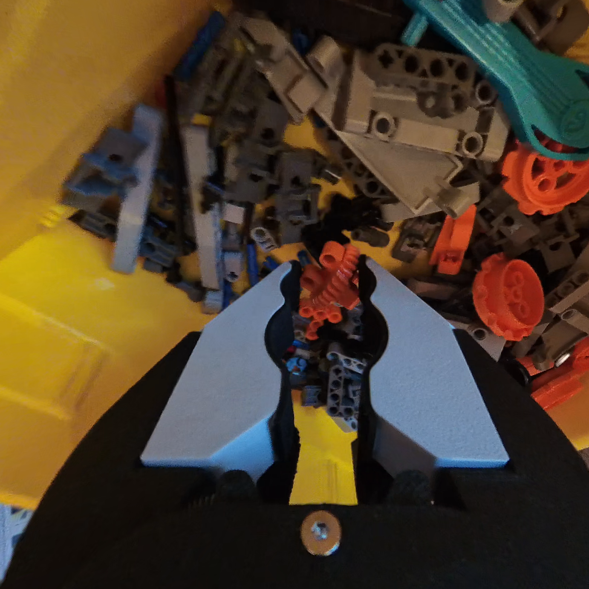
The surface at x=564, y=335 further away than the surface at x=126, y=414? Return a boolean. True
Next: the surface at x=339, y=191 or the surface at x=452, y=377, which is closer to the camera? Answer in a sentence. The surface at x=452, y=377 is closer to the camera.
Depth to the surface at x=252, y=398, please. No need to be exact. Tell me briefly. About 8 cm.
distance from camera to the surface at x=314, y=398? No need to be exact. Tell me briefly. Around 19 cm.
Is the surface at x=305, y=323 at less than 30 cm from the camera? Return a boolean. True
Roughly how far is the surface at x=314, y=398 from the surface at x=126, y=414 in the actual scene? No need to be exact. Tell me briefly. Around 13 cm, point to point.
